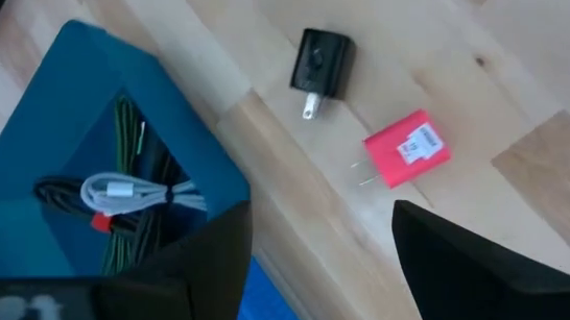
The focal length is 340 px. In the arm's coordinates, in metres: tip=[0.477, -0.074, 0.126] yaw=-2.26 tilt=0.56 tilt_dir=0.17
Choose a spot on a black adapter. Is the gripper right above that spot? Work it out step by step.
Black adapter: pixel (322, 63)
Where the gripper would land: (391, 187)
Gap right in the picture ≈ -0.035 m
Gap up in the picture ≈ 0.077 m
Picture right, in the arm's axes = (cos(yaw), sin(yaw)) = (cos(-2.26), sin(-2.26)) = (-0.636, -0.772)
Picture up, in the arm's axes = (-sin(yaw), cos(yaw)) = (0.772, -0.636)
Move = gap right × picture right + gap up × picture up = -0.035 × (-0.636, -0.772) + 0.077 × (0.772, -0.636) = (0.082, -0.022) m
Target = tip + move = (0.477, -0.074) + (0.082, -0.022) = (0.559, -0.096) m
Distance to move = √(0.082² + (-0.022)²) = 0.085 m
Lined up (within 0.02 m)? 0.085 ≥ 0.02, so no
